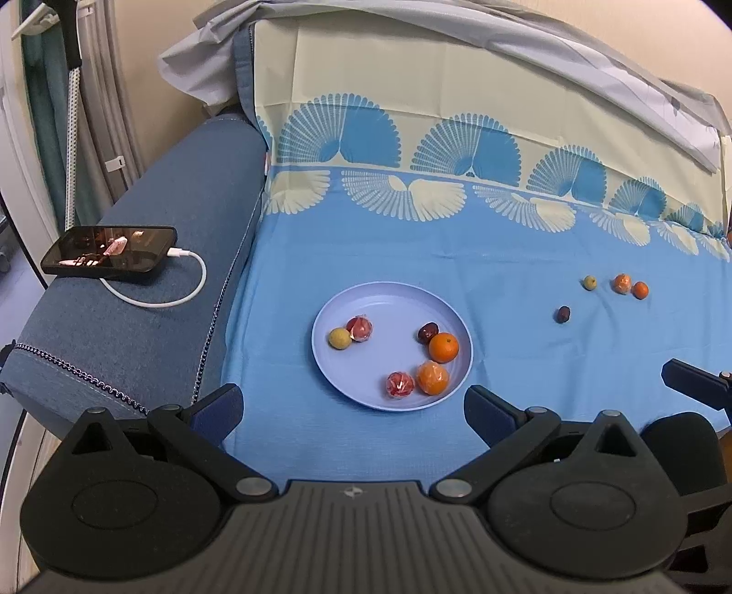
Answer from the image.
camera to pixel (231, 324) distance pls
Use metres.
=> About 0.438 metres.
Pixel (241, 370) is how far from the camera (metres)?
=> It's about 0.385 metres away.
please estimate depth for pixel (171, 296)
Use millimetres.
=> Somewhere near 297 millimetres.
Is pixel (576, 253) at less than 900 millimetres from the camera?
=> Yes.
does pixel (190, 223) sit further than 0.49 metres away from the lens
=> No.
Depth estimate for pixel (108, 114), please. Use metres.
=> 0.636 metres from the camera.
